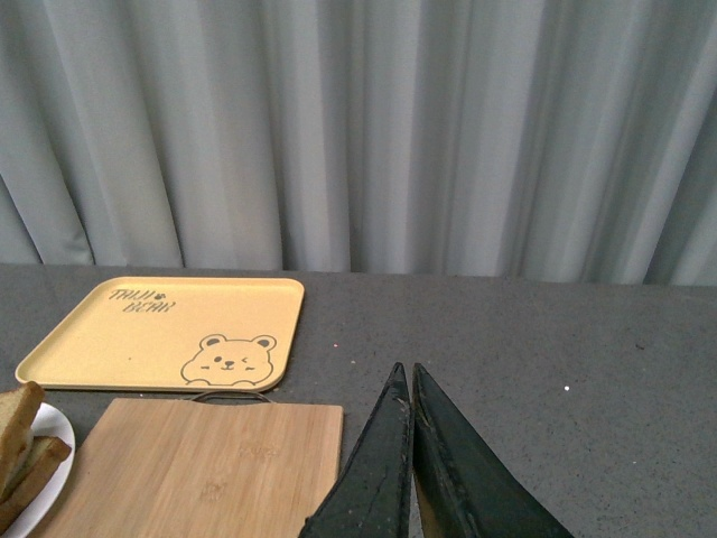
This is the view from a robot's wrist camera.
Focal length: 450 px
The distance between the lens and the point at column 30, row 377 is 51.4 centimetres.
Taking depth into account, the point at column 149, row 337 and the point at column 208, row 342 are 8.1 centimetres apart.
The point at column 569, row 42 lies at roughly 56.8 centimetres from the camera.
